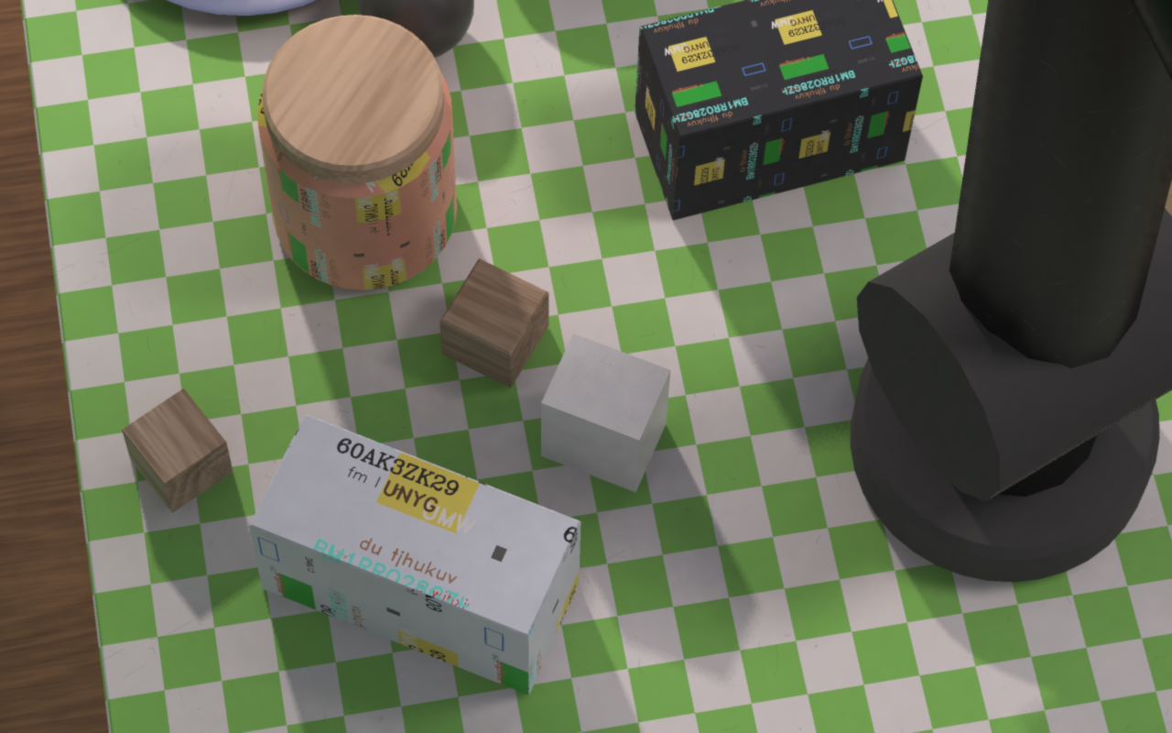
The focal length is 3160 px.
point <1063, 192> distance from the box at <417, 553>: 0.3 m
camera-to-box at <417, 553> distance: 1.4 m
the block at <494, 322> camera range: 1.5 m
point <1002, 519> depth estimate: 1.4 m
